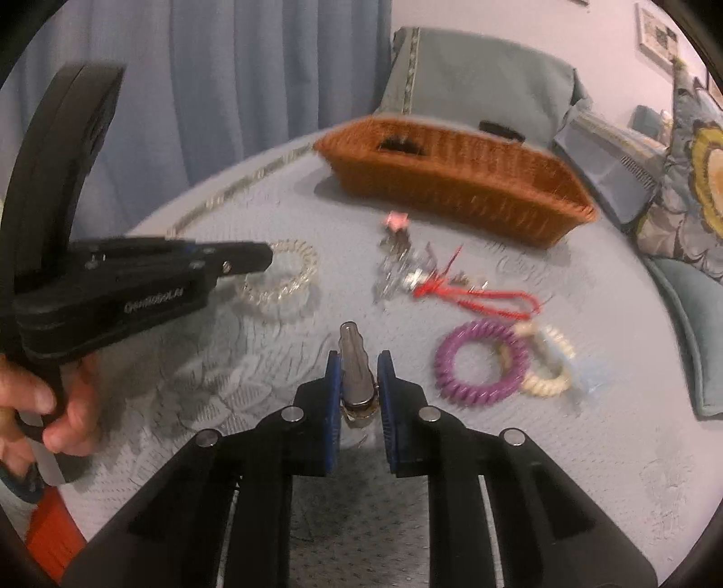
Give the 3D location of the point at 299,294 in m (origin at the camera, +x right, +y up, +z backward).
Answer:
(-0.042, -0.001, -0.188)

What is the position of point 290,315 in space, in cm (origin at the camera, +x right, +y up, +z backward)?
(-4.5, -1.4, -17.5)

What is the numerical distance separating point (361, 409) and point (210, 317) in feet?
0.420

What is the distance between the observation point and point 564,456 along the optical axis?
10.2 cm

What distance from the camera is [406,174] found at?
0.759 feet

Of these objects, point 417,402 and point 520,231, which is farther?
point 520,231

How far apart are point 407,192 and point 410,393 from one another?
21.6 centimetres

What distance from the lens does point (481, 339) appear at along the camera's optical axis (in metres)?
0.160

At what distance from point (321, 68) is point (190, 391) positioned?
90.4 centimetres

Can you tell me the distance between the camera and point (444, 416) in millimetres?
74

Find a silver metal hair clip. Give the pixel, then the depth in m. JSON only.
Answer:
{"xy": [355, 362], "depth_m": 0.119}

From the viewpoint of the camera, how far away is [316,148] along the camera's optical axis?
0.249m

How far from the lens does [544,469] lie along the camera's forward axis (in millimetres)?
48

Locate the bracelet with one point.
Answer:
(289, 278)

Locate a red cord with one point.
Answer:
(479, 299)

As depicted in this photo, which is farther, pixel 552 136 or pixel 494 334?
pixel 552 136

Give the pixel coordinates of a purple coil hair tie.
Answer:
(481, 362)

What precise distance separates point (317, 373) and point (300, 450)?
0.083 m

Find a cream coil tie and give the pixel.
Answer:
(549, 367)

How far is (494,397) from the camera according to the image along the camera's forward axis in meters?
0.122

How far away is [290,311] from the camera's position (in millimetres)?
177

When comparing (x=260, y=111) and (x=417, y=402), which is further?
(x=260, y=111)
